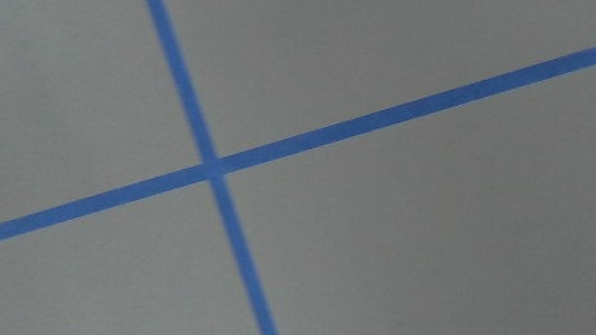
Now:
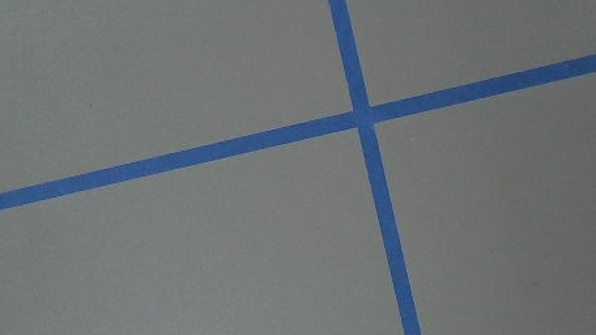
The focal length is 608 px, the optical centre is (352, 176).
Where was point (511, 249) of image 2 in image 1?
[370, 290]
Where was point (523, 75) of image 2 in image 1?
[367, 118]
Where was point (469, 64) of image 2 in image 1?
[313, 111]
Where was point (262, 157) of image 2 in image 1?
[116, 214]
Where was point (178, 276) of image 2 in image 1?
out of view
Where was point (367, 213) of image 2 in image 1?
[225, 263]
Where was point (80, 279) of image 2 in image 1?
out of view
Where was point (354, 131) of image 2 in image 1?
[205, 183]
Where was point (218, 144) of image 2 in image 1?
[73, 203]
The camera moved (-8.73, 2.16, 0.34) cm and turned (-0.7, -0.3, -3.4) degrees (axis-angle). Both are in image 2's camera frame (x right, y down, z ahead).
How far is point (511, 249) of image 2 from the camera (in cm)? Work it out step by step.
In image 1: (370, 290)
Lens distortion: small
Corrected for the turn = (370, 290) rotated by (0.7, 0.3, 3.4) degrees = (367, 283)
Disparity in x = 367 − 511 = -144 px
Pixels from centre = 367 − 352 = 15 px
Depth = (focal length × move right − pixels from centre × move ahead) / disparity = (608 × (-8.73) − 15 × 0.34) / (-144) = (-5307.84 − 5.1) / (-144) = -5312.94 / (-144) = 36.9 cm
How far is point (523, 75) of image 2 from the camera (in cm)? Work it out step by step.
In image 1: (367, 118)
Lens distortion: small
Corrected for the turn = (367, 118) rotated by (0.7, 0.3, 3.4) degrees = (374, 112)
Disparity in x = 374 − 523 = -149 px
Pixels from centre = 374 − 352 = 22 px
Depth = (focal length × move right − pixels from centre × move ahead) / disparity = (608 × (-8.73) − 22 × 0.34) / (-149) = (-5307.84 − 7.48) / (-149) = -5315.32 / (-149) = 35.7 cm
